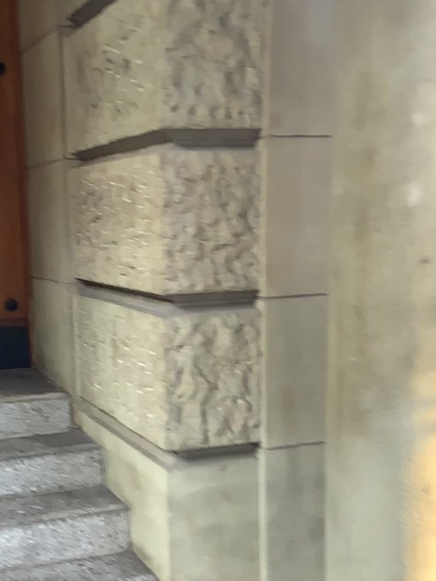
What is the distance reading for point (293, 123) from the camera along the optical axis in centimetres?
295

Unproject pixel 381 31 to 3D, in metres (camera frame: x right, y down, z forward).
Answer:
(0.42, -0.66, 2.40)

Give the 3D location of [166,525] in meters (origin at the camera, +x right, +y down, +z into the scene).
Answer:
(-0.17, 0.77, 2.91)

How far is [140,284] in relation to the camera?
9.81 feet

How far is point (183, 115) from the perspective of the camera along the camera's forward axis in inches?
110

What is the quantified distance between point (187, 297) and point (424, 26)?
1.04 meters

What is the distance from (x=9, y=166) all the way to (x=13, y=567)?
2.01 meters

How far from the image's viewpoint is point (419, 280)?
2436 mm

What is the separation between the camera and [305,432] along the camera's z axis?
3040 millimetres

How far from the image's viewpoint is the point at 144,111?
9.61 feet

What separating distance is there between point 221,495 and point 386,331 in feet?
2.90

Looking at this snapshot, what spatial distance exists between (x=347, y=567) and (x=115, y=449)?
1104mm

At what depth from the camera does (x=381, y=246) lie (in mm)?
2446

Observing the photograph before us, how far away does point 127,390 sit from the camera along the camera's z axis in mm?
3154

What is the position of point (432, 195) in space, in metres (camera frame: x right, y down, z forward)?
(0.56, -0.24, 2.42)

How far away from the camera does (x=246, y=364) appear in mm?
2972
